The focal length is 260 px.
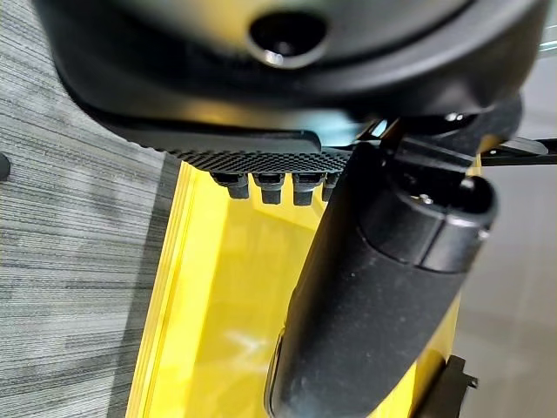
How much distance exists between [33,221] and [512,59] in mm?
652

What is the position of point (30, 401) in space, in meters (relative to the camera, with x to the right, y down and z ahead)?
(-0.491, 0.345, 0.484)

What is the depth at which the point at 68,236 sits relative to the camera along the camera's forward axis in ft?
1.66

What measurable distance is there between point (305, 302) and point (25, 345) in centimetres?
66.5

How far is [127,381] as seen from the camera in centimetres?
61.6

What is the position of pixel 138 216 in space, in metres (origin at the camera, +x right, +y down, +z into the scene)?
(-0.341, -0.008, 0.594)

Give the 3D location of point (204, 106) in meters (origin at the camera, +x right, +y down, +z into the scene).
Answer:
(-0.016, -0.022, 0.050)

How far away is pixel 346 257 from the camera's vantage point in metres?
0.06

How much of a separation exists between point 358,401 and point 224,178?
5.14 inches

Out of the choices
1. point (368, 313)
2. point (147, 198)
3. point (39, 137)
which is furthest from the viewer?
point (147, 198)

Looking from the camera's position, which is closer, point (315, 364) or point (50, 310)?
point (315, 364)

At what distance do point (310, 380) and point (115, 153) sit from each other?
0.63 metres

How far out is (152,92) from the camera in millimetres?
47

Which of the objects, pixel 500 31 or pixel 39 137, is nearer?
pixel 500 31

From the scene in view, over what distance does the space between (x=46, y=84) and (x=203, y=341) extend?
0.55m

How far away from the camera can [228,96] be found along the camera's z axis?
1.89 inches

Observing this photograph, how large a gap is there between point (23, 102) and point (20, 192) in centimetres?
15.3

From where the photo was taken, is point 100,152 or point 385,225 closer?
point 385,225

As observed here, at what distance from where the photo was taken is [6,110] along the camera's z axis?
0.43 metres

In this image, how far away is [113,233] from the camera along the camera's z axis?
1.841 feet

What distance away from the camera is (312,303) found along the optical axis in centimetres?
6.8

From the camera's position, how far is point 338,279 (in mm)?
62

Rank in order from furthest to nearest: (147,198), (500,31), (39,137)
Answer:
1. (147,198)
2. (39,137)
3. (500,31)
